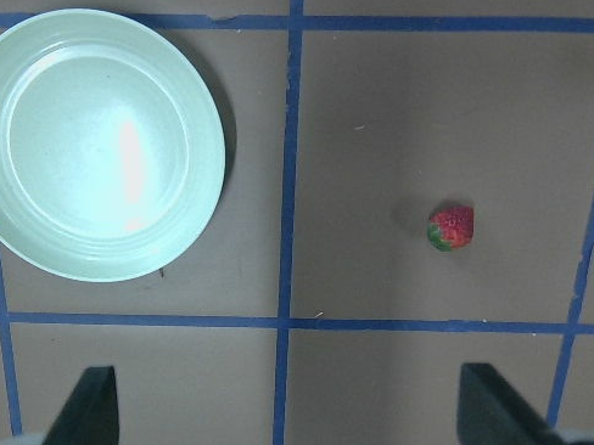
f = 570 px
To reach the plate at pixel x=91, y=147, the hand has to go left.
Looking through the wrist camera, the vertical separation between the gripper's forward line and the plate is 5.0 cm up.
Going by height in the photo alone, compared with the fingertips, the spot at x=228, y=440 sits lower.
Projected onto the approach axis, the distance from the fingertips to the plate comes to 28.1 cm.
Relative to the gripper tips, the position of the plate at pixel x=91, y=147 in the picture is higher.
